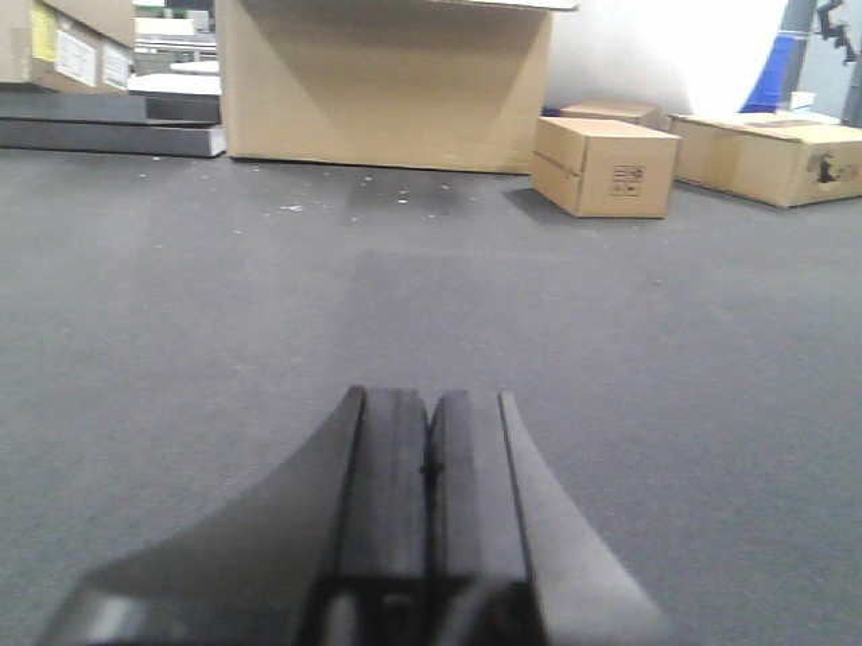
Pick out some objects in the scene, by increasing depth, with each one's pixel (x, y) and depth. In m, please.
small brown cardboard box: [587, 167]; 0.735 m
large brown cardboard box: [776, 160]; 0.855 m
large brown cardboard box: [416, 84]; 0.903 m
small brown cardboard box: [643, 115]; 0.956 m
cardboard box with label: [80, 46]; 0.960 m

